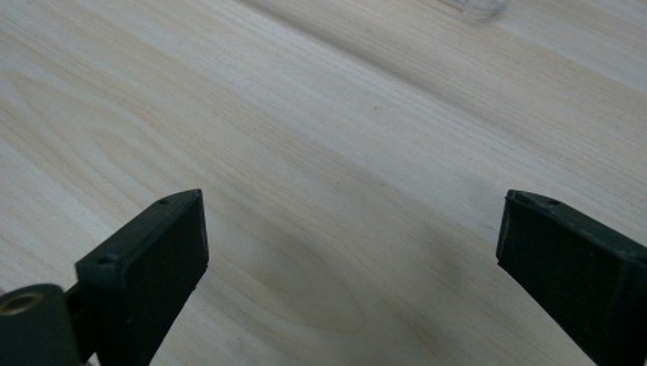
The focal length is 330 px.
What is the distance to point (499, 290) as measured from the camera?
0.114 m

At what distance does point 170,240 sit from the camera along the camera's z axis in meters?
0.072

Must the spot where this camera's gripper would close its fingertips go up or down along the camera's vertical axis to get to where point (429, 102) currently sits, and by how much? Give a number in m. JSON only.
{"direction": "up", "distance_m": 0.038}

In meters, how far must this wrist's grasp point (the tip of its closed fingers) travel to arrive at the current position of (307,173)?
0.023

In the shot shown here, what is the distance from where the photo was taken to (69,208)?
0.128 metres

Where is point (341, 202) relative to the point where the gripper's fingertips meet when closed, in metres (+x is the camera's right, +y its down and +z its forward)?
(-0.002, 0.001, 0.011)

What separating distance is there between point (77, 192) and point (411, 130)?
13.3cm

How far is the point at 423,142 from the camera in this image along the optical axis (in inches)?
4.99

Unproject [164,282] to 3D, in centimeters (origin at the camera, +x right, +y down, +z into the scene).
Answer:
(-3.4, 2.1, 7.1)

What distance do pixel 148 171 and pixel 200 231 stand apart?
58 mm

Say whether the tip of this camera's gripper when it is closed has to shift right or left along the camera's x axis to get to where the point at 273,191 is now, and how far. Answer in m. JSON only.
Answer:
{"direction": "left", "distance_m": 0.027}

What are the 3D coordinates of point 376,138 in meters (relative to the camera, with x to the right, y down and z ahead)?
(0.020, -0.017, 0.128)

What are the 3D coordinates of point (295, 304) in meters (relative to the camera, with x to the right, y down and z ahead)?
(-0.010, 0.043, 0.116)

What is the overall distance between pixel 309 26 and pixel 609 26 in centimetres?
12.3

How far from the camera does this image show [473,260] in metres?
0.117

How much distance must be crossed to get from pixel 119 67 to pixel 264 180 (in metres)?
0.082

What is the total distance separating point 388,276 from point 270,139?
68 mm

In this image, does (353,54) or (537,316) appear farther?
(353,54)

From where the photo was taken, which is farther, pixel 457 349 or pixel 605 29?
pixel 605 29

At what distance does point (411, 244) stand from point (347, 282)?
27mm

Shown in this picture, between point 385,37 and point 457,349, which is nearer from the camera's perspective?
point 457,349

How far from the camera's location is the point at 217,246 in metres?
0.122

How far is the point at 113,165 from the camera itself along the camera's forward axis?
131 mm

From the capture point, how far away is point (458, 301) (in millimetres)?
114

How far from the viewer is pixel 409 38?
137 millimetres
